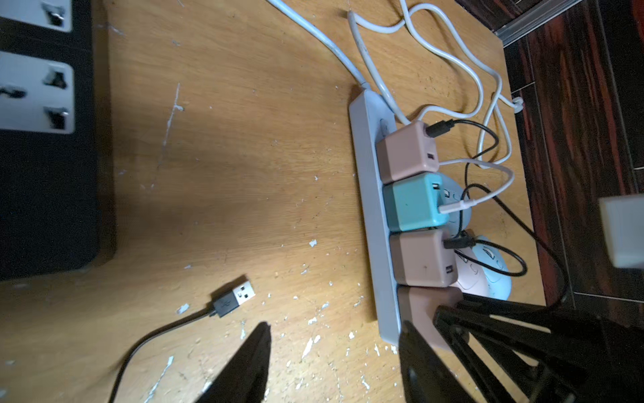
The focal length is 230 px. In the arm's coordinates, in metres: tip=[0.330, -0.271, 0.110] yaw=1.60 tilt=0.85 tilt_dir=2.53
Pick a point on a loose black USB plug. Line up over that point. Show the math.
Loose black USB plug: at (233, 298)
Spot straight below the gripper: (260, 294)
Gap right in the image ~ -0.021 m
Gap up in the image ~ 0.001 m
Image right, in the arm's axes = (cos(yaw), sin(yaw)) = (cos(1.60), sin(1.60)) = (-0.029, 1.000)
Image up, in the arm's axes = (-sin(yaw), cos(yaw)) = (-1.000, -0.029)
Move = gap right * image right + gap up * image up = -0.021 * (-0.029, 1.000) + 0.001 * (-1.000, -0.029) = (0.000, -0.021) m
Target = tip + move = (0.330, -0.271) + (0.000, -0.021) = (0.330, -0.292) m
Length of the move = sqrt(0.000**2 + (-0.021)**2) = 0.021 m
Lined up already (within 0.02 m)? 0.021 >= 0.02, so no
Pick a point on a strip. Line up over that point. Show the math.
Strip: at (370, 209)
Spot straight below the gripper: (260, 294)
Gap right in the image ~ 0.094 m
Gap up in the image ~ 0.066 m
Image right, in the arm's axes = (cos(yaw), sin(yaw)) = (cos(1.60), sin(1.60)) = (-0.029, 1.000)
Image up, in the arm's axes = (-sin(yaw), cos(yaw)) = (-1.000, -0.029)
Move = gap right * image right + gap up * image up = 0.094 * (-0.029, 1.000) + 0.066 * (-1.000, -0.029) = (-0.069, 0.092) m
Target = tip + move = (0.330, -0.271) + (-0.069, 0.092) = (0.261, -0.179) m
Length of the move = sqrt((-0.069)**2 + 0.092**2) = 0.115 m
Lined up already (within 0.02 m)? 0.115 >= 0.02, so no
